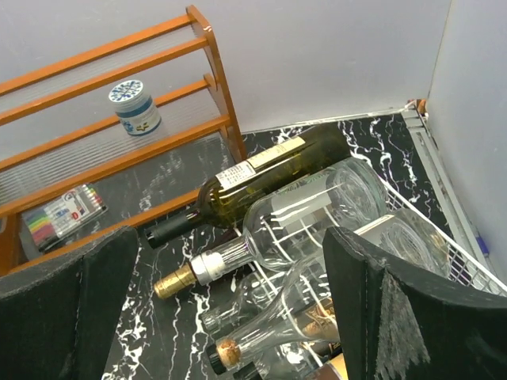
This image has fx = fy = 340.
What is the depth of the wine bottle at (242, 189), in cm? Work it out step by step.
True size ≈ 28.7 cm
Endpoints: (150, 244), (340, 131)
Size in pixels = √((340 − 150)² + (244 − 131)²) = 221 px
Distance = focal length × true size ÷ size in pixels = 340 × 28.7 ÷ 221 = 44.2 cm
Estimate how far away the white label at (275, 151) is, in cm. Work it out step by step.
True size ≈ 7.7 cm
Endpoints: (250, 164), (302, 139)
Size in pixels = √((302 − 250)² + (164 − 139)²) = 58 px
Distance = focal length × true size ÷ size in pixels = 340 × 7.7 ÷ 58 = 45.1 cm
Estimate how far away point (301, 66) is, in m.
0.685
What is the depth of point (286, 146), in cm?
45.4
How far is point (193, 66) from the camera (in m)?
0.677
